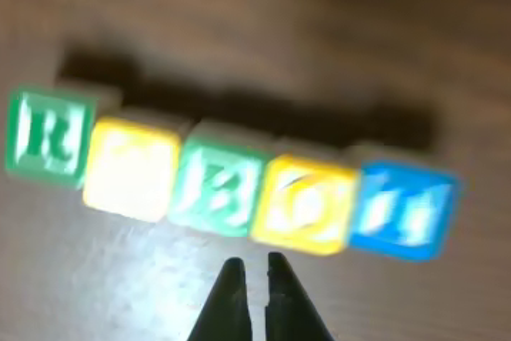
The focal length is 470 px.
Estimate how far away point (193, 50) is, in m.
0.18
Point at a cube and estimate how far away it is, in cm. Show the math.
Location: (52, 116)
Edges: (40, 180), (55, 93)
Size in pixels = √((55 − 40)² + (180 − 93)²) = 88 px
Actual size ≈ 3.1 cm
Distance from the camera = focal length × actual size ÷ size in pixels = 470 × 3.1 ÷ 88 = 16.6 cm
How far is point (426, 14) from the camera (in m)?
0.17
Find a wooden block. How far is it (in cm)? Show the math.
Location: (226, 151)
Edges: (179, 168), (259, 189)
Size in pixels = √((259 − 179)² + (189 − 168)²) = 83 px
Actual size ≈ 2.8 cm
Distance from the camera = focal length × actual size ÷ size in pixels = 470 × 2.8 ÷ 83 = 15.9 cm
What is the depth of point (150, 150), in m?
0.16
